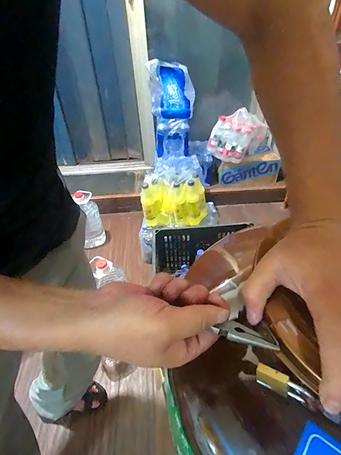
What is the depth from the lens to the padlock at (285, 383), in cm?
20.6
